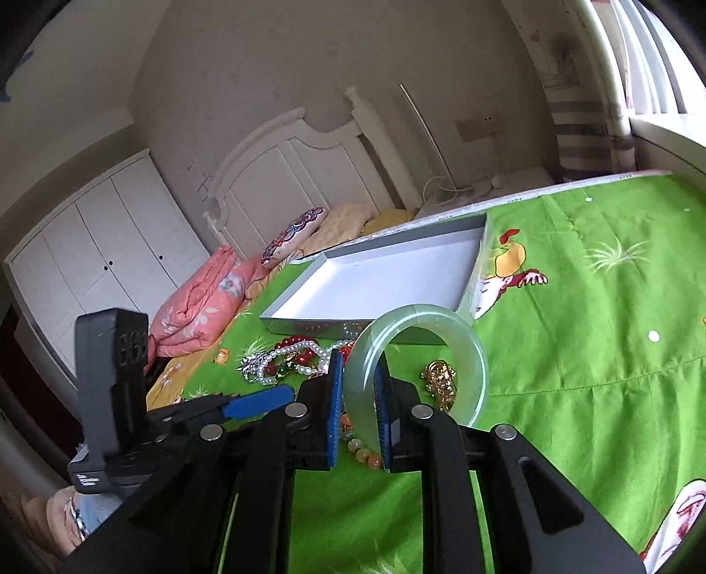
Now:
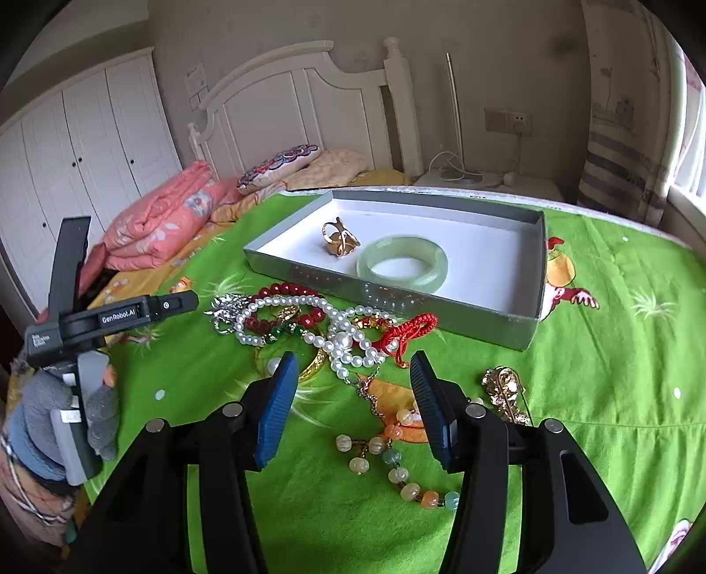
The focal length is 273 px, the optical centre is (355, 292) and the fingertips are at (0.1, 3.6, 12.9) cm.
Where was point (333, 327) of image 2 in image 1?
[321, 359]
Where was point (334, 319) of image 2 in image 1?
[318, 354]
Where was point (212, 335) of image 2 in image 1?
[245, 384]
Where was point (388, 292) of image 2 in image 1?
[357, 326]
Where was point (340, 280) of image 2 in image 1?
[326, 325]
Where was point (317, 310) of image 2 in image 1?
[308, 350]
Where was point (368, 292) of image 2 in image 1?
[345, 329]
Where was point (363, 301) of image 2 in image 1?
[343, 336]
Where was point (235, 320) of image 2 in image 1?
[258, 370]
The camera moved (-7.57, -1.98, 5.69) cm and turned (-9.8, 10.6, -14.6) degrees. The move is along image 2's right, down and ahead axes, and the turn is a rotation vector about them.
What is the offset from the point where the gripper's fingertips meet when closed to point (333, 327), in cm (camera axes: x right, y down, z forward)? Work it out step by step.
In image 1: (321, 359)
Lens distortion: small
Corrected for the turn = (321, 359) rotated by (9.8, -10.6, 14.6) degrees = (259, 296)
Parallax in x = 259 - 333 = -74 px
Pixels from centre = 259 - 355 = -96 px
Depth = (focal length × move right - pixels from centre × move ahead) / parallax = (273 × (-7.57) - (-96) × 5.69) / (-74) = (-2066.61 - (-546.24)) / (-74) = -1520.37 / (-74) = 20.5 cm
Right of the camera = (x - centre x) × depth / focal length = (333 - 355) × 20.5 / 273 = -1.7 cm
Down from the camera = (y - centre y) × depth / focal length = (327 - 292) × 20.5 / 273 = 2.6 cm
From the fingertips = (right, down, depth) - fingertips = (-1.7, 2.6, 20.5) - (0.1, 3.6, 12.9) = (-1.8, -1.0, 7.6) cm
Would closing now pinch that exact spot? no
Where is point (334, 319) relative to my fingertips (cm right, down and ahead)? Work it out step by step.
In image 1: (318, 354)
Lens distortion: small
Corrected for the turn = (318, 354) rotated by (9.8, -10.6, 14.6) degrees = (257, 290)
Parallax in x = 257 - 334 = -77 px
Pixels from centre = 257 - 355 = -98 px
Depth = (focal length × move right - pixels from centre × move ahead) / parallax = (273 × (-7.57) - (-98) × 5.69) / (-77) = (-2066.61 - (-557.62)) / (-77) = -1508.99 / (-77) = 19.6 cm
Right of the camera = (x - centre x) × depth / focal length = (334 - 355) × 19.6 / 273 = -1.5 cm
Down from the camera = (y - centre y) × depth / focal length = (319 - 292) × 19.6 / 273 = 1.9 cm
From the fingertips = (right, down, depth) - fingertips = (-1.5, 1.9, 19.6) - (0.1, 3.6, 12.9) = (-1.6, -1.7, 6.7) cm
Would closing now pinch that exact spot? no
